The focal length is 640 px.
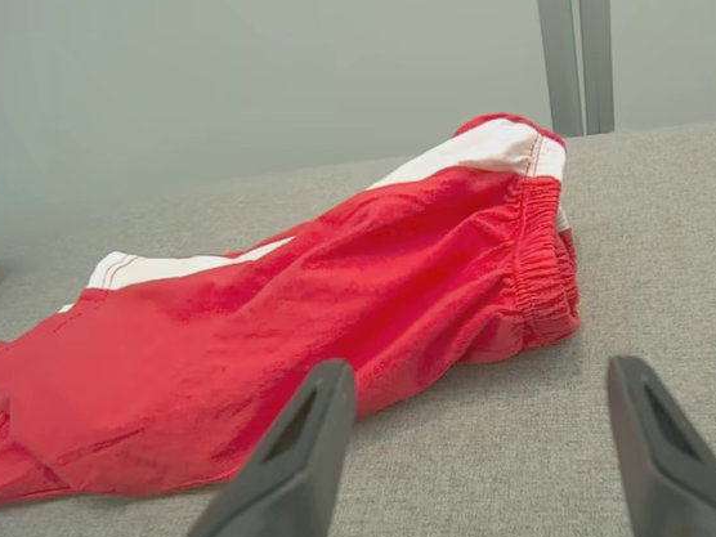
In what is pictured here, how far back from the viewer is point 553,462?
227 millimetres

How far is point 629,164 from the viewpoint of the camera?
40.3 centimetres

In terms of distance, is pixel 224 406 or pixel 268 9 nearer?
pixel 224 406

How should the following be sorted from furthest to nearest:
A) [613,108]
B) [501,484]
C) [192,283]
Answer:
[613,108]
[192,283]
[501,484]

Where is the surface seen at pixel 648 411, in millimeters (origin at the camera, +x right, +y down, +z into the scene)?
(42, 21, 87)

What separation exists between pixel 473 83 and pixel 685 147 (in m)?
0.396

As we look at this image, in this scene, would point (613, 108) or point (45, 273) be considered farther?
point (613, 108)

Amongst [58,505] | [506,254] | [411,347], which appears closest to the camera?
[411,347]

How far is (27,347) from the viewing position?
35.2 centimetres

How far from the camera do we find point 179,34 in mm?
849

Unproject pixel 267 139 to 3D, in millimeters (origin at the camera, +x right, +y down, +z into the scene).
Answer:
(-117, -171, 896)

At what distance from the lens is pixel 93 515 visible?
28.4 centimetres

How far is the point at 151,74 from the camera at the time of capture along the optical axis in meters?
0.892

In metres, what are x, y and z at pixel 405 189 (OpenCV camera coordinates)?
(0.022, -0.035, 0.289)

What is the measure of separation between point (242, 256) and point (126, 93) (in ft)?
2.071

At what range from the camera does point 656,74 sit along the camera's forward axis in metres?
0.702

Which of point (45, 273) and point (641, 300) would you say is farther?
point (45, 273)

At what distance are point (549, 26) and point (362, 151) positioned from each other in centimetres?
28.1

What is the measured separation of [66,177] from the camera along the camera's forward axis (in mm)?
1031

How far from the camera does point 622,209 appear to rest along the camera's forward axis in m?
0.350

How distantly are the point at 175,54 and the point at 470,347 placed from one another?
2.409 feet

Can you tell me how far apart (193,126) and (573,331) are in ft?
2.504

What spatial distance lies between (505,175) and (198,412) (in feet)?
0.552
